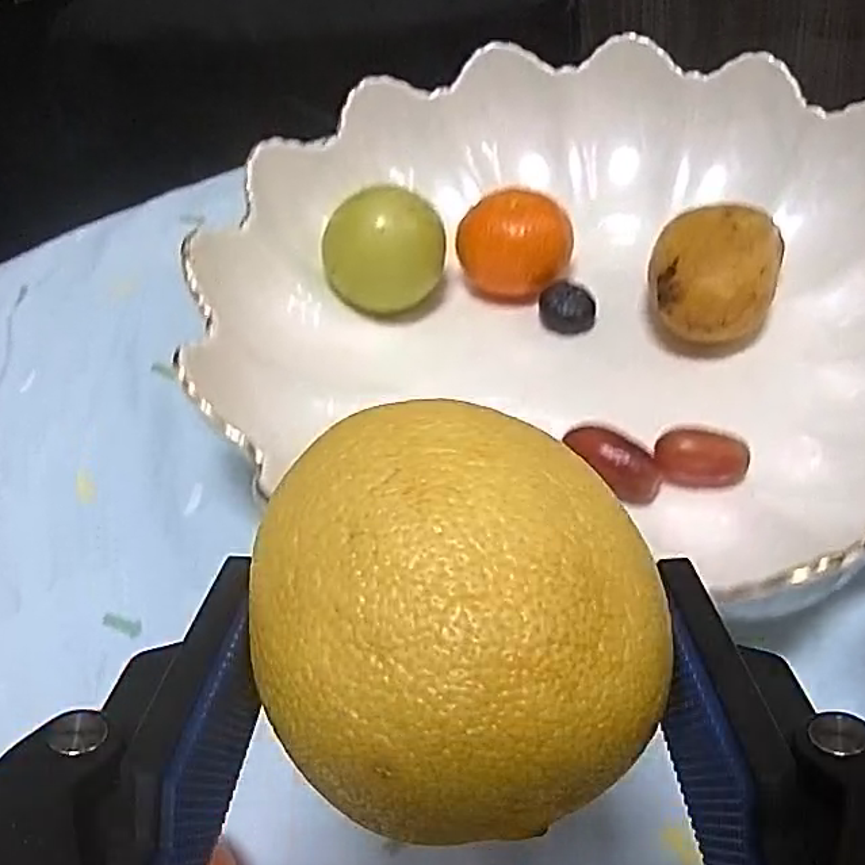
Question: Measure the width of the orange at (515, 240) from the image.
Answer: about 5 cm

